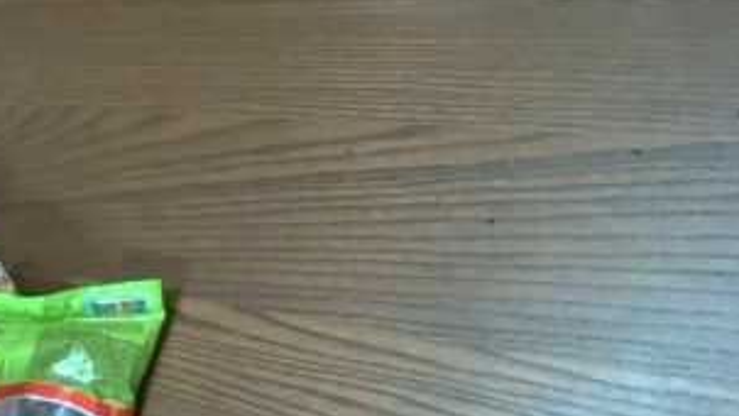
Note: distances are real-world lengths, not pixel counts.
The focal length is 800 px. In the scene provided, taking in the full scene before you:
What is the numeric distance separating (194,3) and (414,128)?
0.200 metres

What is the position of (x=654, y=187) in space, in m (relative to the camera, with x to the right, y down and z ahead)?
(0.144, -0.011, 0.406)

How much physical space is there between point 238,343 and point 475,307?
0.142m

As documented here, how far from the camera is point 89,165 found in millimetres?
546

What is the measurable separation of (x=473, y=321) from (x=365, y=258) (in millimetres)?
72

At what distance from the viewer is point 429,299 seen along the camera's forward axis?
1.416 feet

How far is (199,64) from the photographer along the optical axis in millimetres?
536

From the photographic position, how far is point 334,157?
478 mm

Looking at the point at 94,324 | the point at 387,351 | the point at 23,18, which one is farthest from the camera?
the point at 23,18

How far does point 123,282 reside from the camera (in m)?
0.507

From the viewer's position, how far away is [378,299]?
0.442m

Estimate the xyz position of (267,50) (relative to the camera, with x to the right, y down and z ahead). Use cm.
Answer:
(-6.7, -10.4, 51.9)

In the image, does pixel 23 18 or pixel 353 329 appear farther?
pixel 23 18

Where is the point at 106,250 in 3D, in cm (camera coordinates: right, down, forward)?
(-17.3, 2.8, 51.9)

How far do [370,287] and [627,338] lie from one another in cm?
13.8

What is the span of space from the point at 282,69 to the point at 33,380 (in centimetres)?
24.2

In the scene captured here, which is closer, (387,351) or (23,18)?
(387,351)

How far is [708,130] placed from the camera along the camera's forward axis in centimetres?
40.5

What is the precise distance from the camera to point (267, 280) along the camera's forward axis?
18.50 inches

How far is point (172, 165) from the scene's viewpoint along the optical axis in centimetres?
52.0

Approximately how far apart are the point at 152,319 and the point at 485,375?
0.201m

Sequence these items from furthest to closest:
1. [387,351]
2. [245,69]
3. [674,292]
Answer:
[245,69], [387,351], [674,292]
